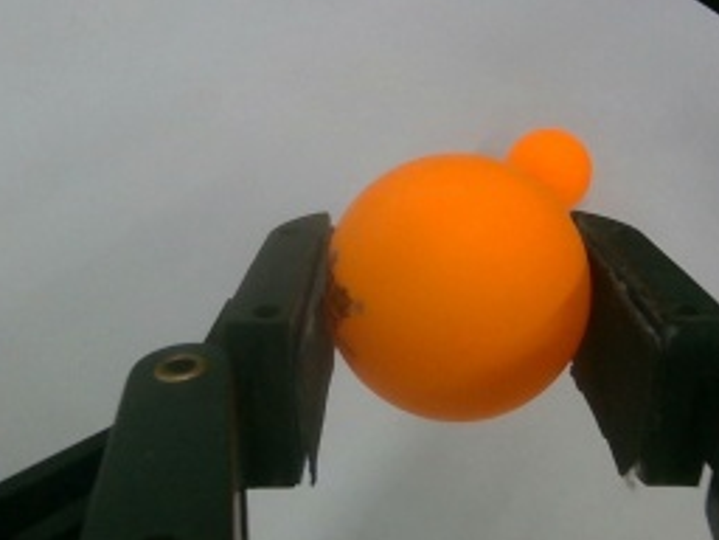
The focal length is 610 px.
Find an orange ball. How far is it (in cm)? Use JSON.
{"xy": [459, 291], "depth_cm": 7.0}
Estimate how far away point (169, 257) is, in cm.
23.1
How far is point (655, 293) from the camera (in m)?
0.069
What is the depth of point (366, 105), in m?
0.310
